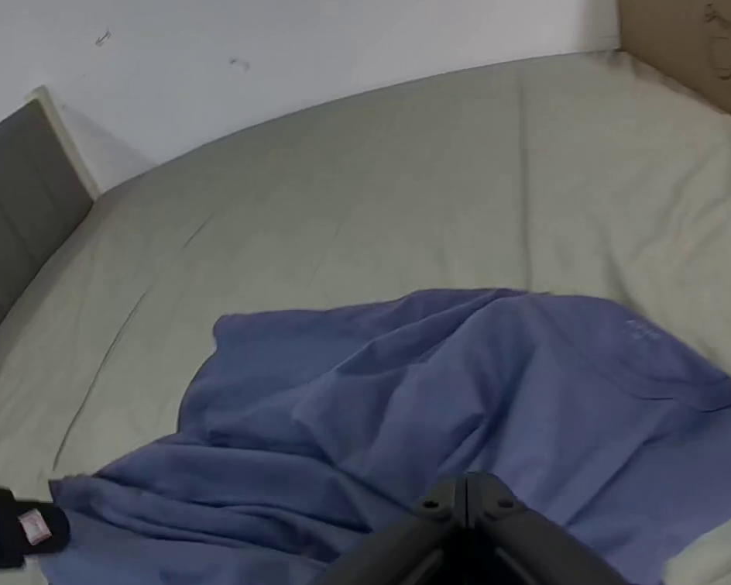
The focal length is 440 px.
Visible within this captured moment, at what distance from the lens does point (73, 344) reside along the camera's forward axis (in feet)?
1.810

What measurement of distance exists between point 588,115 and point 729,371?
1.581ft

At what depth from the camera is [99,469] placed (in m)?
0.328

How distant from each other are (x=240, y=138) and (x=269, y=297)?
2.241 ft

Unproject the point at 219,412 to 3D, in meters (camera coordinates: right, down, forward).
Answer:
(-0.121, 0.095, 0.341)

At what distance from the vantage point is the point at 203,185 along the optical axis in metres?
0.822

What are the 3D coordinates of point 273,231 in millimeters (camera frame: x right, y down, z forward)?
(-121, -79, 571)

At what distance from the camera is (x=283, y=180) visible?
2.268 ft

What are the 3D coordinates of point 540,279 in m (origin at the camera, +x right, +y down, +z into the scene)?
(0.149, -0.012, 0.354)

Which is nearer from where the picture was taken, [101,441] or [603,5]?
[101,441]

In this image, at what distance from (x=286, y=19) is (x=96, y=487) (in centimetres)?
97.6

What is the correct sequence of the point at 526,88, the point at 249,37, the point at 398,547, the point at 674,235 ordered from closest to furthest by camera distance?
1. the point at 398,547
2. the point at 674,235
3. the point at 526,88
4. the point at 249,37

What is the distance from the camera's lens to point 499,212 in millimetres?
445

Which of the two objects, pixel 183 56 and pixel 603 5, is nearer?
pixel 603 5

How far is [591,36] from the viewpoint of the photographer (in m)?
0.851

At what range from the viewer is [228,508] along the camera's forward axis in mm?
267

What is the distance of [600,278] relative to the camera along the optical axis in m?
0.333

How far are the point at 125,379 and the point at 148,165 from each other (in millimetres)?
904

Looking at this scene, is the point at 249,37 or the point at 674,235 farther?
the point at 249,37

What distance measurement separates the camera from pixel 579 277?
34.1cm

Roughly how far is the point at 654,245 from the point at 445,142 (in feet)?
1.194

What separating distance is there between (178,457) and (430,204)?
1.201 feet

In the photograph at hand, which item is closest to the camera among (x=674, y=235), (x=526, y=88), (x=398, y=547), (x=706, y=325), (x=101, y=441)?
(x=398, y=547)
